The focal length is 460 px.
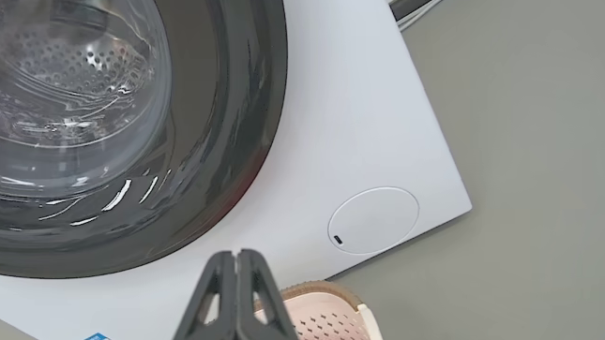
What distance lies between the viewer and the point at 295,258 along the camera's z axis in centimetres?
65.1

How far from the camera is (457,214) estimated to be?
668 mm

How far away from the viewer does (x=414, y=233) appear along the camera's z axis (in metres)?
0.675

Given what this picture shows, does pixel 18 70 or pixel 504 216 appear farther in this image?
pixel 504 216

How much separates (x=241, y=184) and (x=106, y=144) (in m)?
0.158

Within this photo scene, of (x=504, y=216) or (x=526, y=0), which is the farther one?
(x=526, y=0)

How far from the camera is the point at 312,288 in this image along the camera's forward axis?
499mm

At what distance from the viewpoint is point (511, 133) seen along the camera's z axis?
748 mm

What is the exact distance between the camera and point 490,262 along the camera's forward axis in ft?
2.008

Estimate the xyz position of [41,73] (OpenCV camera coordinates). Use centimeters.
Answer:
(-26.9, -10.2, 45.6)

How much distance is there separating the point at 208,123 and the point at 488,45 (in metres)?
0.649

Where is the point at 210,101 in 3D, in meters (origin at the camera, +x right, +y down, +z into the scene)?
(-0.090, -0.066, 0.448)

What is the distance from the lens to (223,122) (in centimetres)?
46.0

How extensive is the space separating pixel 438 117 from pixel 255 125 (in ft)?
1.556

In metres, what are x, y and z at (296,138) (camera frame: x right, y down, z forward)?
(-0.008, -0.035, 0.531)

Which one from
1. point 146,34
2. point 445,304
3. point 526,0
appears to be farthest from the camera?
point 526,0

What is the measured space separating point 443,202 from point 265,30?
360 millimetres

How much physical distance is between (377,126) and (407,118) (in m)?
0.034

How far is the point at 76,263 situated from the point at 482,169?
1.913 feet

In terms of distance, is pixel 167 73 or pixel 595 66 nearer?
pixel 167 73

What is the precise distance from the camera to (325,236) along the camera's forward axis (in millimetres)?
637

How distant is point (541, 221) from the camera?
61.9cm

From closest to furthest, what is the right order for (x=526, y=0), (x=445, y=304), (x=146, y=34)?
(x=146, y=34)
(x=445, y=304)
(x=526, y=0)
